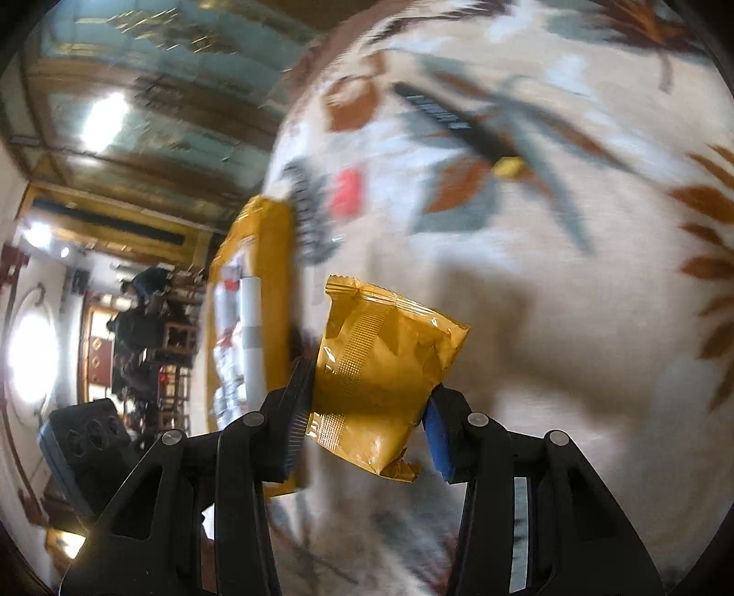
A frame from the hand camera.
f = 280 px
Measured from the camera, the spot at (153, 271) is 2704 mm away.
As for the spot at (329, 164) and the spot at (449, 398), the farther away is the spot at (329, 164).
The range offset of the spot at (485, 297) beyond the spot at (402, 468) is 26 mm.
The spot at (414, 448) lies at roughly 142 mm from the camera.
The actual distance between the spot at (375, 424) and the spot at (449, 398) is close to 30 mm.
Relative to the camera, the spot at (375, 424) sits at a depth of 98 mm.
